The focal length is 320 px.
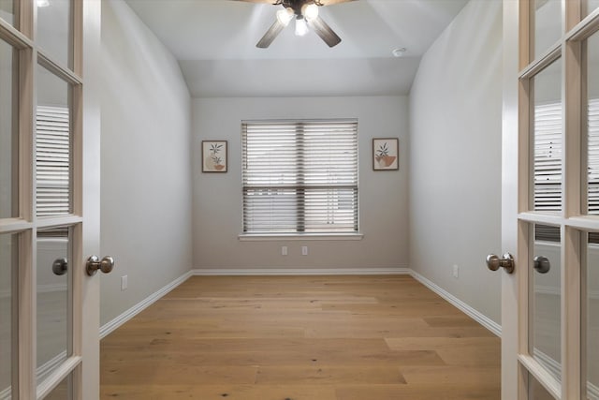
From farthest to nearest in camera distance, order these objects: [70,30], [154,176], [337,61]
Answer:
[337,61]
[154,176]
[70,30]

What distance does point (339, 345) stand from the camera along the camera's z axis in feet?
7.21

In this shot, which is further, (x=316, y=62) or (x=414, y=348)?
(x=316, y=62)

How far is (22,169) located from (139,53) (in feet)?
9.13

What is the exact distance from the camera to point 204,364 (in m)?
1.95

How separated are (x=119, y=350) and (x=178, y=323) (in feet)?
1.74

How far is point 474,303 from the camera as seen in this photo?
2695mm

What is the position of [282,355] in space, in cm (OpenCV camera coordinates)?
(-11, 99, 206)

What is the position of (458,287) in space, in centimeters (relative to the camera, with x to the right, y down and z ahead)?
(146, 80, 299)

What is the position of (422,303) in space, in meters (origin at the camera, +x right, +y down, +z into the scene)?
(1.17, 0.99, 3.08)

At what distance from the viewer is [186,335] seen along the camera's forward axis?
2381mm

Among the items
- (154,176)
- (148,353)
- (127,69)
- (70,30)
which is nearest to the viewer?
(70,30)

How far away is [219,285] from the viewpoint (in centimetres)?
386

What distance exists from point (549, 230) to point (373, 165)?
144 inches

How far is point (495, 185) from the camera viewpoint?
95.3 inches

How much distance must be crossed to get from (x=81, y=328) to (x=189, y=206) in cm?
351

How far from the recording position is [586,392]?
661mm

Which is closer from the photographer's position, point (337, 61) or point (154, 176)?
point (154, 176)

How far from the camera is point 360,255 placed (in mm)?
4363

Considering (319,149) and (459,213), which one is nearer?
(459,213)

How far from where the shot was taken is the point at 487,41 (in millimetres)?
2510

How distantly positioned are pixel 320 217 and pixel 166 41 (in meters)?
2.79

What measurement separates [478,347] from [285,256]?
263 centimetres
